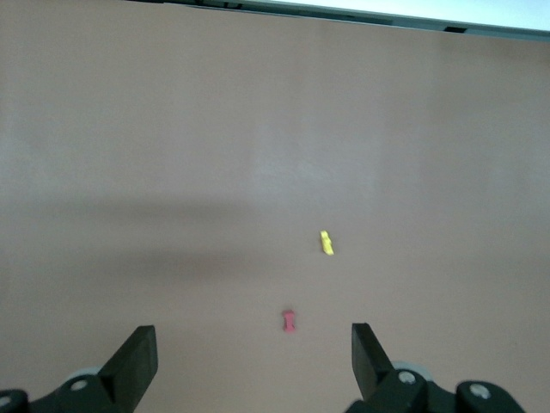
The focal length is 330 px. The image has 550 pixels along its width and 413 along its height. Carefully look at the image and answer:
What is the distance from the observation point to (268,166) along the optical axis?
490 millimetres

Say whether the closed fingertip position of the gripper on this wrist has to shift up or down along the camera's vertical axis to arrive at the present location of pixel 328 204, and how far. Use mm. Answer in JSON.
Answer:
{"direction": "up", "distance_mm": 65}

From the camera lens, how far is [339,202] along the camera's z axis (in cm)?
50.2

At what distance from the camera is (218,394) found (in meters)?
0.51

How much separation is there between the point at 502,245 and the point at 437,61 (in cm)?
30.6

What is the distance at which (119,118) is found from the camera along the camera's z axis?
469 millimetres

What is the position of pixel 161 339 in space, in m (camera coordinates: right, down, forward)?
(-0.171, 0.196, 0.493)

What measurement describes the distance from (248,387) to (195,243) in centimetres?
23.8

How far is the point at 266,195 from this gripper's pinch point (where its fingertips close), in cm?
33.8

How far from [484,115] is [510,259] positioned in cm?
23.2

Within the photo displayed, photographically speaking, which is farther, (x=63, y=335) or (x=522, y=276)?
(x=522, y=276)

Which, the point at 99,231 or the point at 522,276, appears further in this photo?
the point at 522,276

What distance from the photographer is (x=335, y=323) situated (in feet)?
1.68

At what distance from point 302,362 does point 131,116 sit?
17.55 inches

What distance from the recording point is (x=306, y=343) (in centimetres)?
51.1

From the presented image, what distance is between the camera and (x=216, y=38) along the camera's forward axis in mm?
473

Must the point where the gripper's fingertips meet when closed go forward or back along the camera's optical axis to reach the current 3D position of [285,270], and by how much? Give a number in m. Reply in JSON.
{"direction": "forward", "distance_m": 0.338}

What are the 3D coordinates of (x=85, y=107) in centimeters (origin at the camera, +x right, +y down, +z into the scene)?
(-27.0, -14.1, 46.5)

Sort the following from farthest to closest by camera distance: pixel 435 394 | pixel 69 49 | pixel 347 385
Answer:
pixel 347 385, pixel 69 49, pixel 435 394

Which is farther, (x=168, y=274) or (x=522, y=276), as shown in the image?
(x=522, y=276)

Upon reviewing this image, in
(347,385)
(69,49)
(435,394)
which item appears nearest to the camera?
(435,394)

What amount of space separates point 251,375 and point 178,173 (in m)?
0.33

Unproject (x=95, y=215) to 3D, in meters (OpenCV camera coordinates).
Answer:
(-0.260, 0.011, 0.475)

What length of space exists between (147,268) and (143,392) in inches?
14.80

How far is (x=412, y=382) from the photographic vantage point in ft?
0.33

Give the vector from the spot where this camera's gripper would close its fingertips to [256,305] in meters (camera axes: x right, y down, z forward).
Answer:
(-0.020, 0.088, 0.338)

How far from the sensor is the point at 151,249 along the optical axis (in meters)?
0.48
